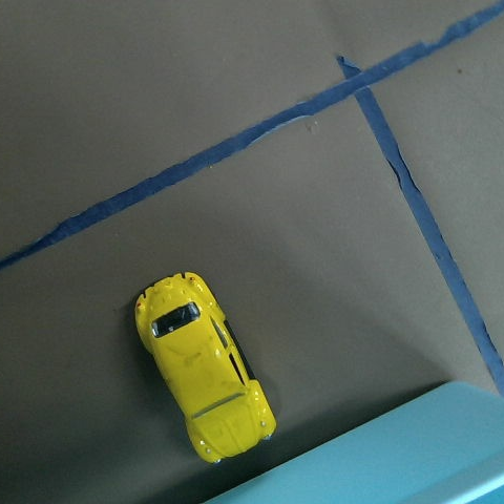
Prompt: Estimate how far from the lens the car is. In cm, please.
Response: 24.6 cm

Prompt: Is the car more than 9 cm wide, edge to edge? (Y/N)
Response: N

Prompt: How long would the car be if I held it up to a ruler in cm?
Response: 10.2 cm

